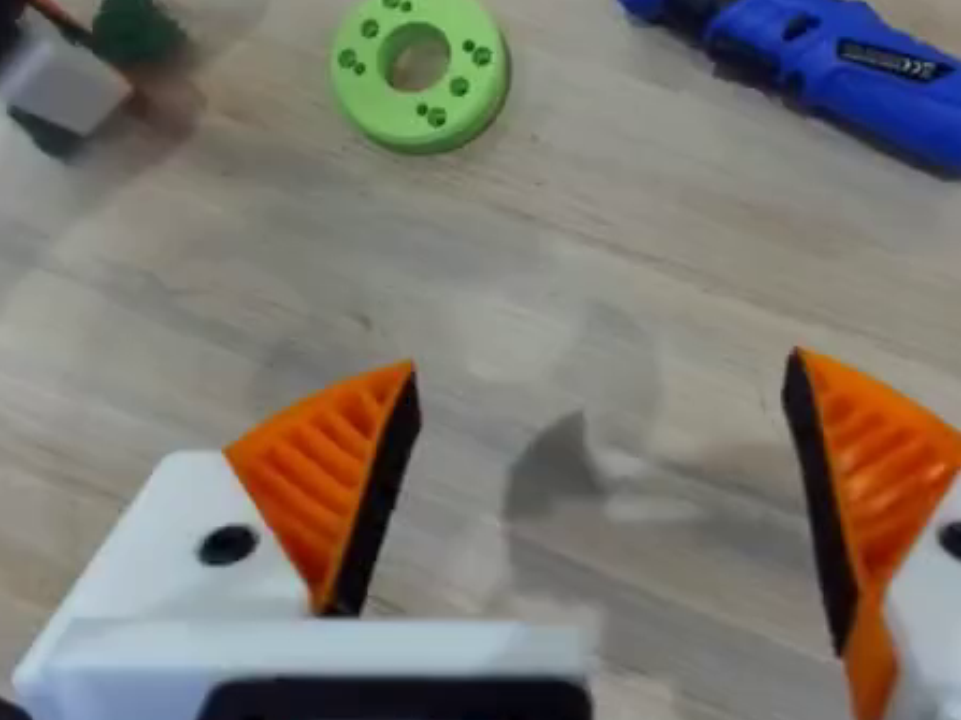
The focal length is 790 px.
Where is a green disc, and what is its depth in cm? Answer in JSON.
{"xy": [420, 121], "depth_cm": 39.5}
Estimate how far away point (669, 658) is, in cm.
37.0
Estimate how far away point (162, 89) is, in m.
0.431
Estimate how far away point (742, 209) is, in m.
0.396
